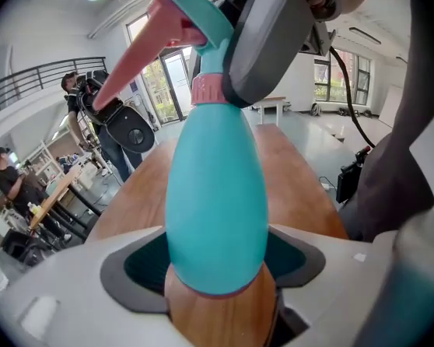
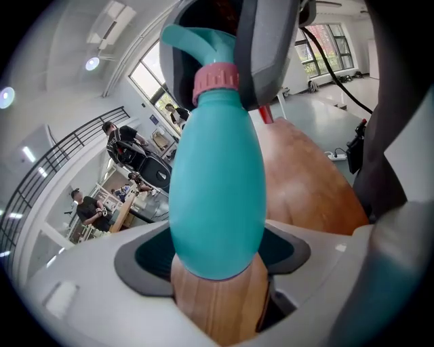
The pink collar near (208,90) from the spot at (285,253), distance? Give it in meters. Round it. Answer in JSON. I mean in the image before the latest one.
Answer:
{"answer_m": 0.13}
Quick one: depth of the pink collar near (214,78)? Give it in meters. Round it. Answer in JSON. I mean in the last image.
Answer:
{"answer_m": 0.07}
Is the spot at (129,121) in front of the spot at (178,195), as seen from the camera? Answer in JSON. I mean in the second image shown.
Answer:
{"answer": false}
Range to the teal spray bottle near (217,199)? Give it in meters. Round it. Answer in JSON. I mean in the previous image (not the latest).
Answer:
{"answer_m": 0.07}
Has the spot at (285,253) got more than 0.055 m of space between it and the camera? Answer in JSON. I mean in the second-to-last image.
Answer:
{"answer": true}
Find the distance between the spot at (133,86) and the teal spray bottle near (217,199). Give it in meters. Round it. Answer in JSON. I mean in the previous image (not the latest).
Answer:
{"answer_m": 5.04}
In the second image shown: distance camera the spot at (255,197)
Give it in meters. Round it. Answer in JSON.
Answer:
{"answer_m": 0.07}
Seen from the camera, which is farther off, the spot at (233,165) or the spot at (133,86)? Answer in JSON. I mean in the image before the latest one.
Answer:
{"answer": "spot at (133,86)"}
